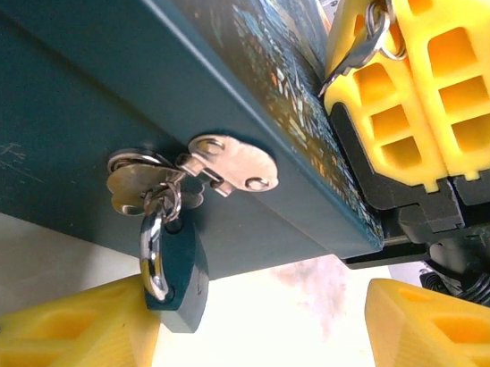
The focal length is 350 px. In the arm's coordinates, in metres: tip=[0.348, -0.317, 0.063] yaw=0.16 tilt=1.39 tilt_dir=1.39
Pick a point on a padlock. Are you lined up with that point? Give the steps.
Padlock: at (176, 274)
Where the gripper would land, going straight down: (211, 304)
Offset right in the image: about -0.021 m
Offset up in the image: about -0.001 m
Image right, in the arm's axes = (cos(yaw), sin(yaw)) = (cos(0.16), sin(0.16)) = (0.987, 0.159)
Image up, in the arm's axes = (-sin(yaw), cos(yaw)) = (-0.159, 0.987)
Move = offset right * image right + offset up * image up = -0.021 * (0.987, 0.159) + (-0.001) * (-0.159, 0.987) = (-0.021, -0.004) m
New position = tip + move = (0.348, -0.317) + (-0.021, -0.004) = (0.327, -0.321) m
Distance to move = sqrt((-0.021)^2 + (-0.004)^2) = 0.021 m
Lined up (within 0.02 m)? 0.021 >= 0.02, so no
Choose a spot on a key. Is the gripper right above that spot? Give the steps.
Key: at (366, 48)
Where the gripper would land, going straight down: (211, 304)
Offset right in the image: about -0.031 m, ignoring height (the point only appears right of the landing spot because of the viewpoint)
Offset up in the image: about 0.041 m
Image right, in the arm's axes = (cos(yaw), sin(yaw)) = (cos(0.16), sin(0.16)) = (0.987, 0.159)
Image up, in the arm's axes = (-sin(yaw), cos(yaw)) = (-0.159, 0.987)
Move = offset right * image right + offset up * image up = -0.031 * (0.987, 0.159) + 0.041 * (-0.159, 0.987) = (-0.037, 0.036) m
New position = tip + move = (0.348, -0.317) + (-0.037, 0.036) = (0.311, -0.281) m
Distance to move = sqrt((-0.037)^2 + 0.036^2) = 0.052 m
Lined up (within 0.02 m)? 0.052 >= 0.02, so no
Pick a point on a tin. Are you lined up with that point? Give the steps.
Tin: at (88, 64)
Where the gripper would land, going straight down: (211, 304)
Offset right in the image: about -0.070 m
Offset up in the image: about 0.004 m
Image right, in the arm's axes = (cos(yaw), sin(yaw)) = (cos(0.16), sin(0.16)) = (0.987, 0.159)
Image up, in the arm's axes = (-sin(yaw), cos(yaw)) = (-0.159, 0.987)
Move = offset right * image right + offset up * image up = -0.070 * (0.987, 0.159) + 0.004 * (-0.159, 0.987) = (-0.070, -0.007) m
New position = tip + move = (0.348, -0.317) + (-0.070, -0.007) = (0.278, -0.324) m
Distance to move = sqrt((-0.070)^2 + (-0.007)^2) = 0.070 m
Lined up (within 0.02 m)? 0.070 >= 0.02, so no
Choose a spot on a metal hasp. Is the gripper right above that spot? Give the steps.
Metal hasp: at (226, 162)
Where the gripper would land, going straight down: (211, 304)
Offset right in the image: about -0.042 m, ignoring height (the point only appears right of the landing spot because of the viewpoint)
Offset up in the image: about 0.008 m
Image right, in the arm's axes = (cos(yaw), sin(yaw)) = (cos(0.16), sin(0.16)) = (0.987, 0.159)
Image up, in the arm's axes = (-sin(yaw), cos(yaw)) = (-0.159, 0.987)
Move = offset right * image right + offset up * image up = -0.042 * (0.987, 0.159) + 0.008 * (-0.159, 0.987) = (-0.043, 0.001) m
New position = tip + move = (0.348, -0.317) + (-0.043, 0.001) = (0.305, -0.316) m
Distance to move = sqrt((-0.043)^2 + 0.001^2) = 0.043 m
Lined up (within 0.02 m)? 0.043 >= 0.02, so no
